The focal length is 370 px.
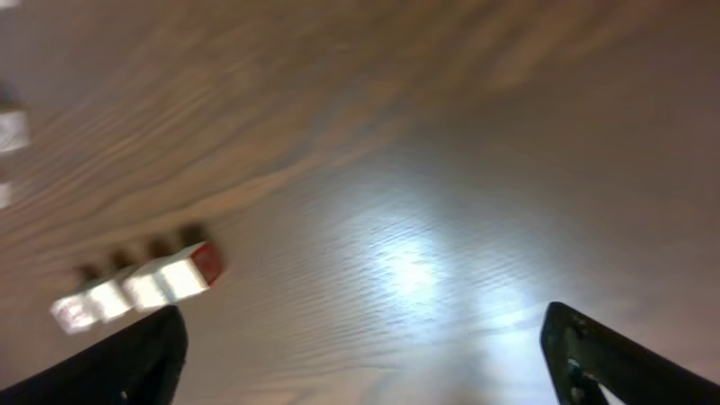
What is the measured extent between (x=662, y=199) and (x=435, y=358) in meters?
0.19

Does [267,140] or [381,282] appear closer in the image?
[267,140]

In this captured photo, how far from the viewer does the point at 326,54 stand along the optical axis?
0.22 m

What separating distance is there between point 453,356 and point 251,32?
27.6 centimetres

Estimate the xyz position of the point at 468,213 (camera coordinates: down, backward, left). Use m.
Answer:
(0.008, -0.241, -0.074)

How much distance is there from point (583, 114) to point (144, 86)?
28.6cm

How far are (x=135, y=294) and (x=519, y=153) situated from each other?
30.8cm

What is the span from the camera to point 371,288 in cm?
28.1

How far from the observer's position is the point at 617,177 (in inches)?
8.35

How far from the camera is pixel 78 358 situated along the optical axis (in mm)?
65

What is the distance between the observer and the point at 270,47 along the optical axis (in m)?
0.23

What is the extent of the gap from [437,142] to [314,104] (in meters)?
0.08

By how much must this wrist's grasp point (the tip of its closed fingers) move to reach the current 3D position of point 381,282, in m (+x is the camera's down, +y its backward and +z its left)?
(0.027, -0.181, -0.019)

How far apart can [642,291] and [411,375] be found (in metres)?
0.18

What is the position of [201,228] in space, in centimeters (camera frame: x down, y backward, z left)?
(2.3, -29.5, 12.5)

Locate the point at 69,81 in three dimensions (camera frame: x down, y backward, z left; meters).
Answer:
(-0.089, -0.270, 0.215)

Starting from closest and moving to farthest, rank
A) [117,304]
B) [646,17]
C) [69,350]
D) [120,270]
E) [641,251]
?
[646,17] → [641,251] → [117,304] → [120,270] → [69,350]

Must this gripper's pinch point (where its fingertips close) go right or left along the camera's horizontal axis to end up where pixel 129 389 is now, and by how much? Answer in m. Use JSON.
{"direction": "left", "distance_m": 0.048}

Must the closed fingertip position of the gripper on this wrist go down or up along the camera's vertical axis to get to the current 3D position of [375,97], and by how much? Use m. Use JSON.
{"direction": "up", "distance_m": 0.099}

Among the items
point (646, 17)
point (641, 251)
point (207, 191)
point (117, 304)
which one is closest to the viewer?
point (646, 17)

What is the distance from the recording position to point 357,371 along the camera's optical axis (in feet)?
1.04

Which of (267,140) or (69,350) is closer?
(267,140)

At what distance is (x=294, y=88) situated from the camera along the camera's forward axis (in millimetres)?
235

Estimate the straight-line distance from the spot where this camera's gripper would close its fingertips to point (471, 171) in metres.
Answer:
0.16

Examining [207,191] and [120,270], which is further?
[120,270]

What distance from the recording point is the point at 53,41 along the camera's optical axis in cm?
26.0

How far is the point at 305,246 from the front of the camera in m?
0.28
